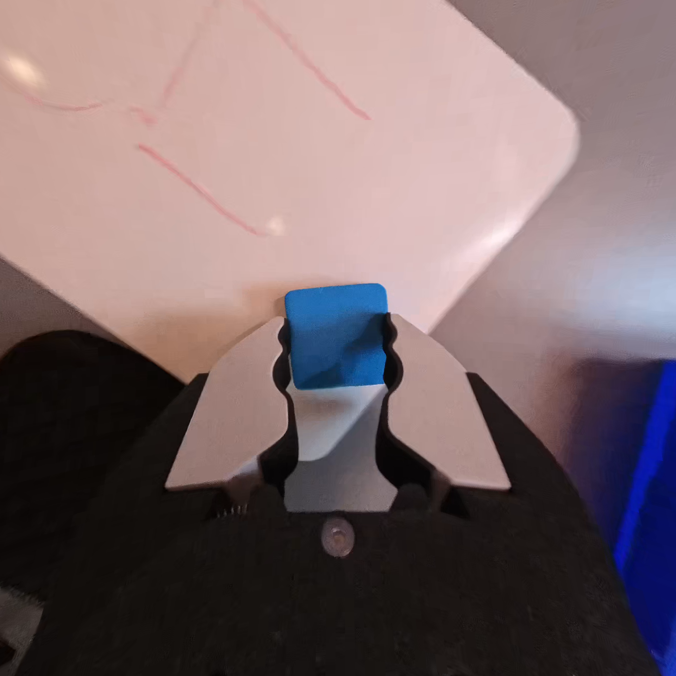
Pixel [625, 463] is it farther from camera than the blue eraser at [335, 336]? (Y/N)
Y.

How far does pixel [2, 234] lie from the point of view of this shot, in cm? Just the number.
16.1

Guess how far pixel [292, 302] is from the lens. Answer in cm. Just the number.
13.6

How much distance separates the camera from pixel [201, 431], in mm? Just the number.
73

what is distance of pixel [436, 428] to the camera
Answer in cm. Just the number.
7.4

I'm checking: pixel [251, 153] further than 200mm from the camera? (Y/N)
N.

